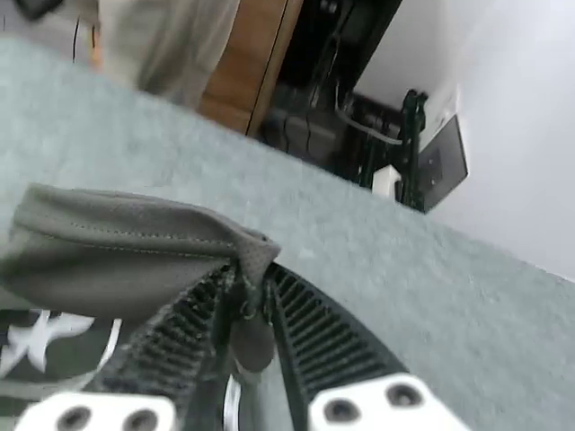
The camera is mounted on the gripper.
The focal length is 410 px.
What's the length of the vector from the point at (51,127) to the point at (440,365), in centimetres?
~39.9 centimetres
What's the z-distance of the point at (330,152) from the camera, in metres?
1.443 metres from the camera.
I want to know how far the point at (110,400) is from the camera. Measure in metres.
Maybe 0.075 metres.
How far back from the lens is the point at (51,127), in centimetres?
Roughly 38.4 centimetres.
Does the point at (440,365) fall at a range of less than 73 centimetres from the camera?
yes
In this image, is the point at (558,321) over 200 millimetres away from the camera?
yes
